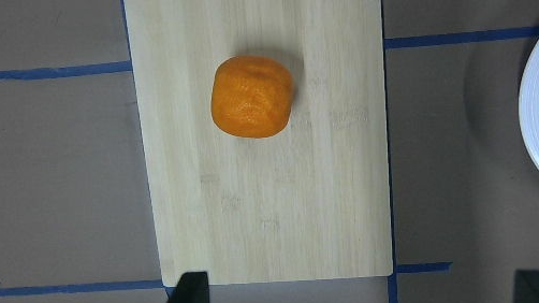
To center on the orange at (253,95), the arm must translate left.
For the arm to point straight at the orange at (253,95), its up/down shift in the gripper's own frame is 4 cm up.
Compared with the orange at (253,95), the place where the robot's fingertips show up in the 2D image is lower.
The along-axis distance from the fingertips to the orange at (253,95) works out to 26 cm.
